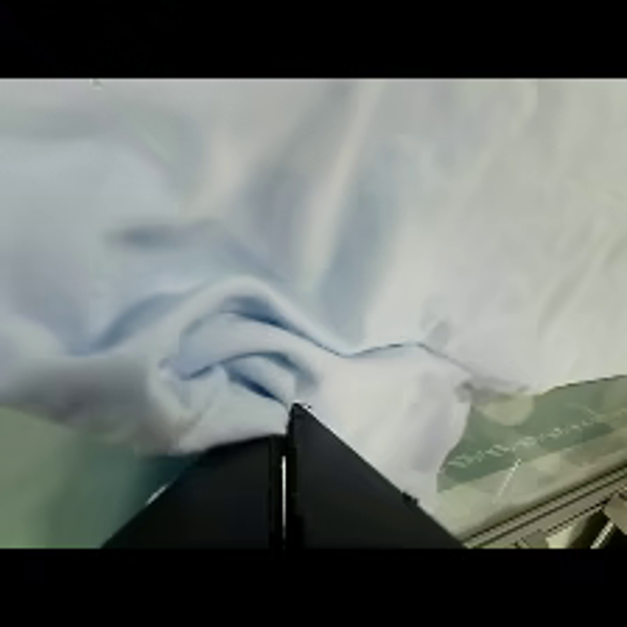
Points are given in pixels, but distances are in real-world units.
Going straight from pixel (474, 527) to pixel (555, 488) covers 9.9 centimeters.
Along the camera's viewing axis, pixel (580, 480) is 51.2 centimeters out.
Pixel (622, 519) and pixel (583, 468) are 13.3 centimeters apart.
Pixel (555, 488) is at a depth of 48.5 centimeters.
Measured from the camera, pixel (594, 494) is 55.2 centimeters away.
Judging by eye, pixel (474, 527) is 42.1 centimeters from the camera.
